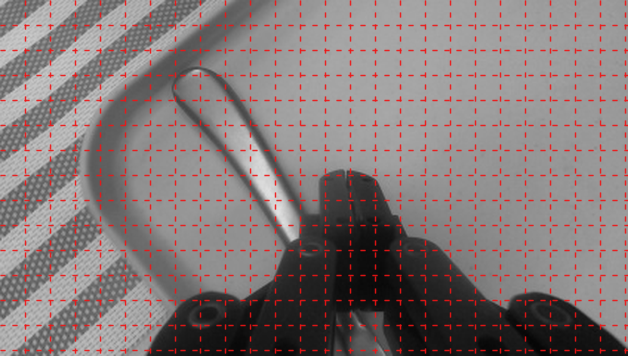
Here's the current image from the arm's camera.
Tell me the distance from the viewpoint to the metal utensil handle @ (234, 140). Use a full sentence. In this image, the depth of the metal utensil handle @ (234, 140) is roughly 0.12 m.
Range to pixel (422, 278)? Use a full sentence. The depth of pixel (422, 278) is 0.06 m.
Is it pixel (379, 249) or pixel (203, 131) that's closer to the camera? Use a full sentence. Comparing how far pixel (379, 249) and pixel (203, 131) are from the camera, the nearer is pixel (379, 249).
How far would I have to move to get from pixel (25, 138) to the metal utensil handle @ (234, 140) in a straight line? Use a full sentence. Measured in 3D, the distance from pixel (25, 138) to the metal utensil handle @ (234, 140) is 0.08 m.
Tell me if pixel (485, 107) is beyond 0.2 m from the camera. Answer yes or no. no
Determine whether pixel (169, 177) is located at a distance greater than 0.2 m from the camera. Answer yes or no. no
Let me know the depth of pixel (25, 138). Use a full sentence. Measured from the camera, pixel (25, 138) is 0.12 m away.
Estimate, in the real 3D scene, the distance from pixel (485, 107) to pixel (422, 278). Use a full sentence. A string stretched from pixel (485, 107) to pixel (422, 278) would measure 0.09 m.
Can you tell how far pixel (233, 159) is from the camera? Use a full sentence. Pixel (233, 159) sits 0.12 m from the camera.
